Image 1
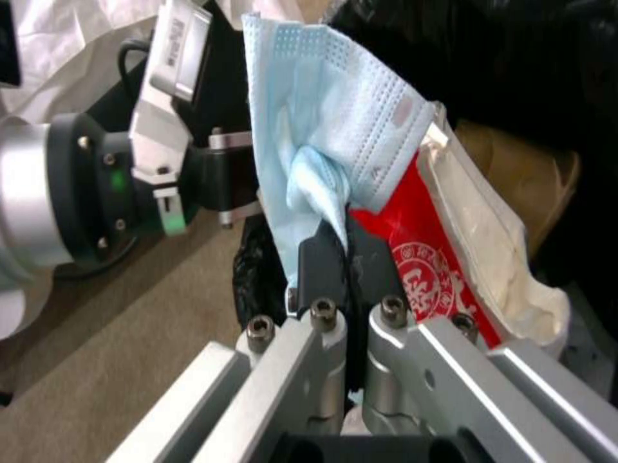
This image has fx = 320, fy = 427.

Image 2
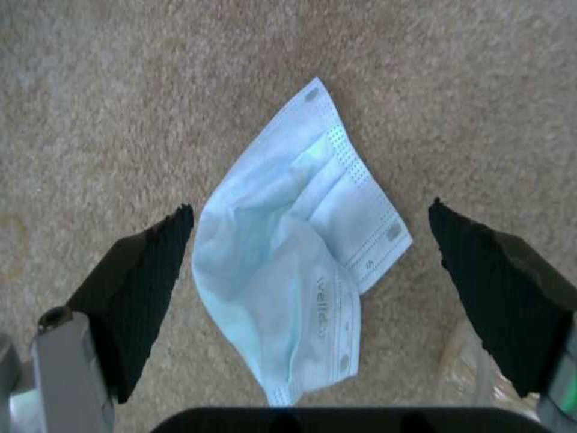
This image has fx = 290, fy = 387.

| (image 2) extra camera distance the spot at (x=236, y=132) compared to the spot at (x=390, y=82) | 0.025 meters |
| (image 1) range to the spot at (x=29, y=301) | 0.193 meters |
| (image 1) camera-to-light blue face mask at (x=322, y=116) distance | 0.119 meters |
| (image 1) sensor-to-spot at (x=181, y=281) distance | 0.788 meters |
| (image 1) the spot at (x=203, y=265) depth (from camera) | 0.773 meters |
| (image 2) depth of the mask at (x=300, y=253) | 0.151 meters |
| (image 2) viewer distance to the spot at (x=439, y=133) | 0.149 meters |
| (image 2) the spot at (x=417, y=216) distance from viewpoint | 0.153 meters |
